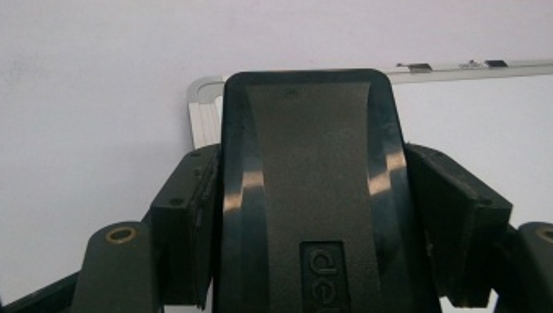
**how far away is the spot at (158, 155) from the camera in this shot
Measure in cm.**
The spot at (158, 155) sits about 20.6 cm away.

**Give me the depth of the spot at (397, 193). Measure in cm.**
8.7 cm or so.

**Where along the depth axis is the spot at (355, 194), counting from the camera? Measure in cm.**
Roughly 8.5 cm.

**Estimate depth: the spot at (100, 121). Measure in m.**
Approximately 0.217 m.

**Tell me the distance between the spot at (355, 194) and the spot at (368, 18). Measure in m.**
The distance is about 0.300 m.

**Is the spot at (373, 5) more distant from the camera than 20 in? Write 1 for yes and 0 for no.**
0

